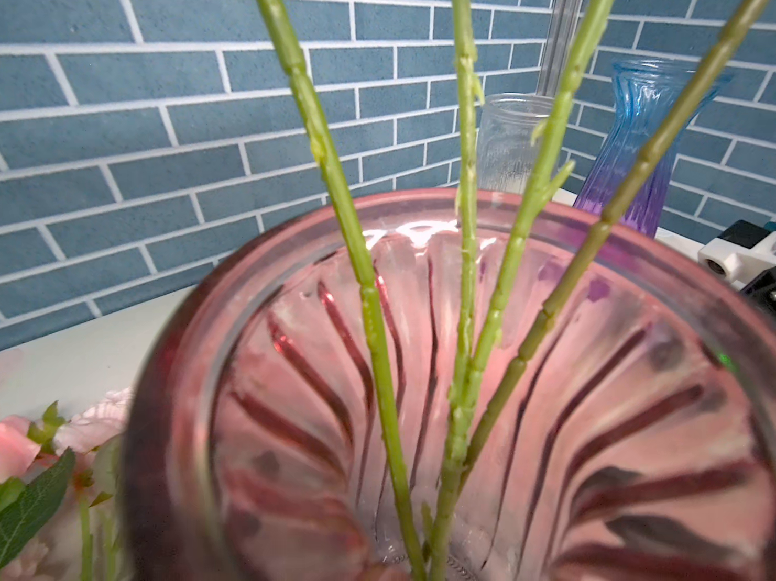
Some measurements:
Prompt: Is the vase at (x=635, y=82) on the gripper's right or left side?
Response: The vase at (x=635, y=82)? right.

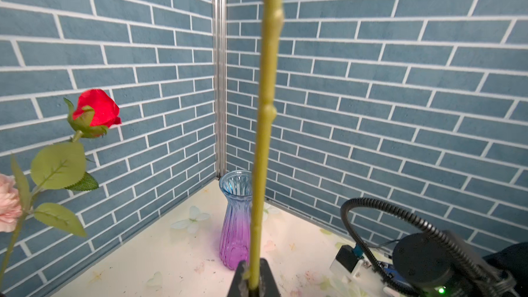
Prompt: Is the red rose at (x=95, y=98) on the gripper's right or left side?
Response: The red rose at (x=95, y=98)? left.

